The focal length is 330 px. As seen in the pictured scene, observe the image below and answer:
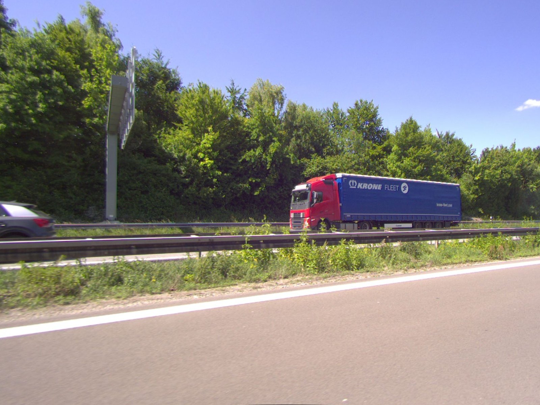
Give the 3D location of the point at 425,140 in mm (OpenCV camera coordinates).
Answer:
(19998, -7661, 41839)

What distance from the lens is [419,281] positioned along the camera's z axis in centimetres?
644

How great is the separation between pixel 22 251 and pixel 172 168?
970 inches

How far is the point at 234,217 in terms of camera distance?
30.3 meters

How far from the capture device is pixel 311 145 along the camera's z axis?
39.3m

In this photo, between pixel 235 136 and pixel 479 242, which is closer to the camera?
pixel 479 242

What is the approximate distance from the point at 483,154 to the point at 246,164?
38.5 m

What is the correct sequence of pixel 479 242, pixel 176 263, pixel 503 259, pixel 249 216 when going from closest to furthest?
pixel 176 263 → pixel 503 259 → pixel 479 242 → pixel 249 216

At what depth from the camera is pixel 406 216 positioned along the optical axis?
2574 cm

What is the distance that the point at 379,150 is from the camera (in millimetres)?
41757

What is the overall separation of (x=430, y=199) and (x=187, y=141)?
2155 cm

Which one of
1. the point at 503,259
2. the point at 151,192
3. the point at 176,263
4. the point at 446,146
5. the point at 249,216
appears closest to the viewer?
the point at 176,263

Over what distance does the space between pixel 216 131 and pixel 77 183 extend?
1152cm

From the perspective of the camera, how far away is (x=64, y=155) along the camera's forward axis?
2451cm

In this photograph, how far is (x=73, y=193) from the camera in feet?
81.5

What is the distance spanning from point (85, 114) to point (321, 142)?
26.2 m

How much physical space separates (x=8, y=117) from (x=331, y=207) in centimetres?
2122

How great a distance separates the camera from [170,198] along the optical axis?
92.8ft

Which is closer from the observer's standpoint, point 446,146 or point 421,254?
point 421,254

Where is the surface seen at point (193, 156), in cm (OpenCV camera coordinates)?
(-679, -394, 3026)

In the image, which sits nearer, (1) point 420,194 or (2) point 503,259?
(2) point 503,259

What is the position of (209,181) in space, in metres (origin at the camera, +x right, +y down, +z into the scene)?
(-5.45, -1.86, 30.24)

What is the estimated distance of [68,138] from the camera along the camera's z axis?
27.4 meters
